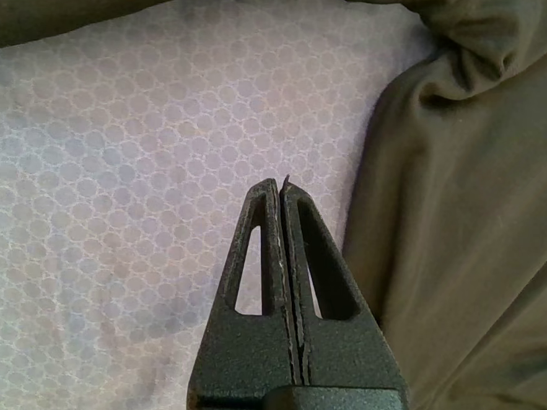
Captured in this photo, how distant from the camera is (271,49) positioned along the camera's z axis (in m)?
0.161

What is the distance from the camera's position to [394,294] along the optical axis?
190mm

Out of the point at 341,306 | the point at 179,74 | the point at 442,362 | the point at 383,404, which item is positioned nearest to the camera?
the point at 383,404

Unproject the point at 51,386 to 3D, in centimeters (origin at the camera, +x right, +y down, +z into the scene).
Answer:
(-9.7, 7.9, 16.6)

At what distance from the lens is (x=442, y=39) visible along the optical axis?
18.8cm

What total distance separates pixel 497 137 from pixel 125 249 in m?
0.179

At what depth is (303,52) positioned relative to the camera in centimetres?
16.6

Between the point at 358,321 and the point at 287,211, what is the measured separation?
0.116ft

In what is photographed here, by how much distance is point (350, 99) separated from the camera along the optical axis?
0.180 metres

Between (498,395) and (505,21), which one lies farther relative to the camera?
(498,395)

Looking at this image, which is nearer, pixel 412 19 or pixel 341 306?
pixel 341 306

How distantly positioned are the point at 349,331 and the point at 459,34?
0.496ft

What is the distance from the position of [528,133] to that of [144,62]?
7.14 inches

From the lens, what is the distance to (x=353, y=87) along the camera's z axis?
17.9cm

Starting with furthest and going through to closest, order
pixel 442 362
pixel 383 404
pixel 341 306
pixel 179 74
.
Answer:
pixel 442 362 → pixel 179 74 → pixel 341 306 → pixel 383 404

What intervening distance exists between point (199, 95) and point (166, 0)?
3.5 centimetres

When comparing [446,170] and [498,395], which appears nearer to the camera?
[446,170]

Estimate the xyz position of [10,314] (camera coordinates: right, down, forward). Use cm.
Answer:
(-10.4, 4.3, 15.0)

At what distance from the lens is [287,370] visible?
0.238 ft

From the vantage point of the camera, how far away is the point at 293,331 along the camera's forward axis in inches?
3.14

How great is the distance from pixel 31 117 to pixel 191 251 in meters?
0.078

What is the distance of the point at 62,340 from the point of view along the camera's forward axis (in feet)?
0.521

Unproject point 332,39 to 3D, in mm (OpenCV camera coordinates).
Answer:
(24, -69, 169)
